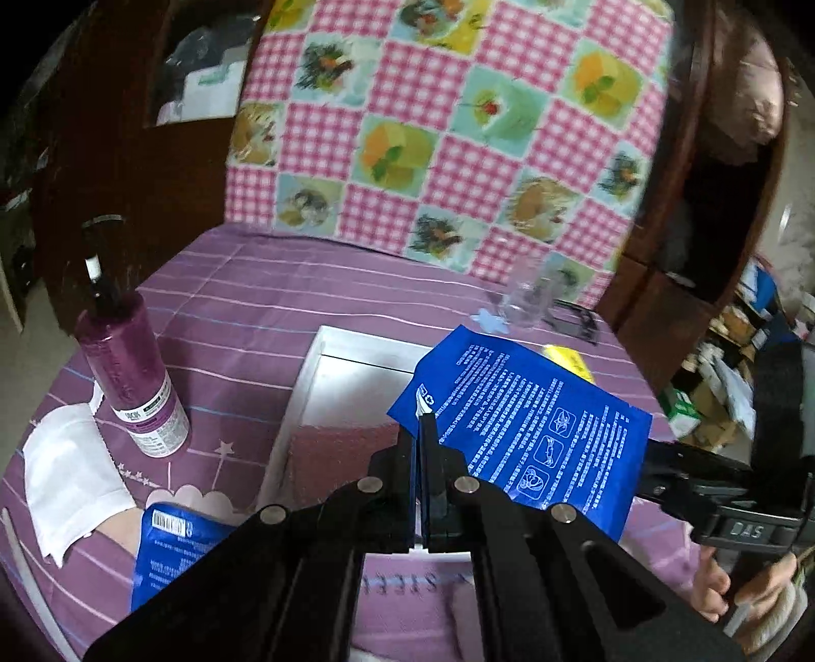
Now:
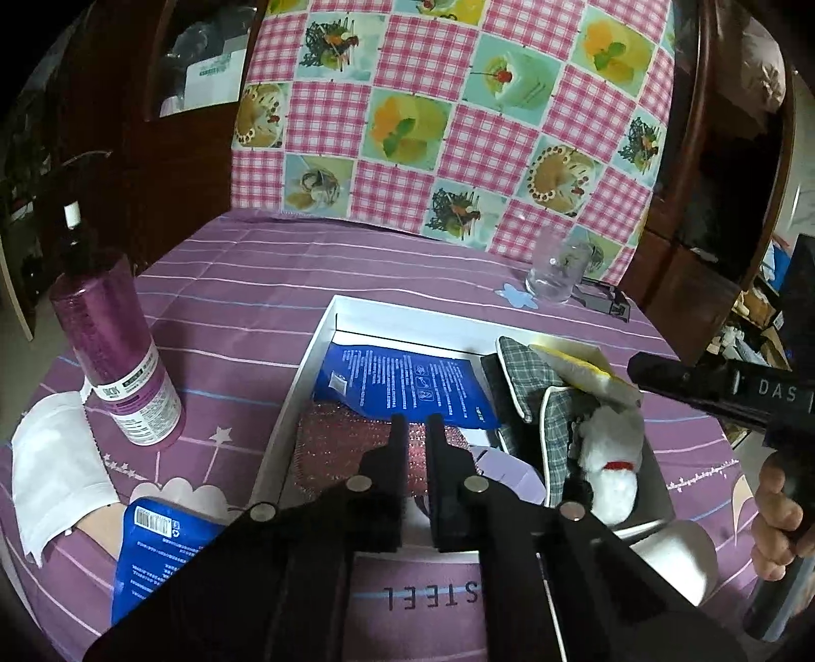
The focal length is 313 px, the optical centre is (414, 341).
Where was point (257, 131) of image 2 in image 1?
[252, 149]
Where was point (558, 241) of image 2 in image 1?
[534, 266]
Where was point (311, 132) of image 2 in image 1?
[304, 153]
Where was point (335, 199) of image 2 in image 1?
[324, 219]
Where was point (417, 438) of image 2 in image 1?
hidden
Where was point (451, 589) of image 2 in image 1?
[418, 580]
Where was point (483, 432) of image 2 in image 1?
hidden
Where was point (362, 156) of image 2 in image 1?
[352, 179]
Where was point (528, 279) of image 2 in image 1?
[502, 305]
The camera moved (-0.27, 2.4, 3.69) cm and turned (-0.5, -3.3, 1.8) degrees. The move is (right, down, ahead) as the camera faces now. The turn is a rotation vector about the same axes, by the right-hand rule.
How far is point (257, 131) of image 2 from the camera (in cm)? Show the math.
Match in image 1: (252, 149)
Lens distortion: too large to triangulate
Estimated depth ≈ 37.7 cm
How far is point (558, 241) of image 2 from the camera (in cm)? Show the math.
Match in image 1: (534, 266)
Lens distortion: too large to triangulate
Estimated depth ≈ 37.1 cm
